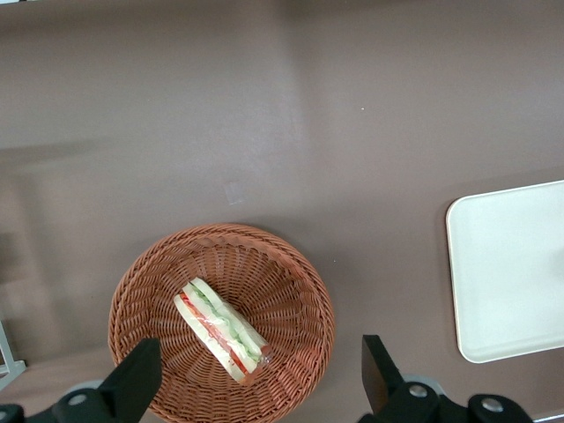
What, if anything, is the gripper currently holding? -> The gripper is not holding anything.
how far ahead along the gripper direction is the basket at x=291, y=291
Measure in cm. Format: JSON -> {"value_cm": 31.4}
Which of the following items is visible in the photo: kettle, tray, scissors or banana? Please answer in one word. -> Tray
What's the lateral misalignment of the basket at x=291, y=291 relative to the jaws (cm)? Format: JSON Positive means right. -> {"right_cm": 2.3}
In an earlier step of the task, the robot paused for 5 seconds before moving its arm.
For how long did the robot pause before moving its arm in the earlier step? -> The robot paused for 5 seconds.
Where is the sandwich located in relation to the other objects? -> In the wicker basket
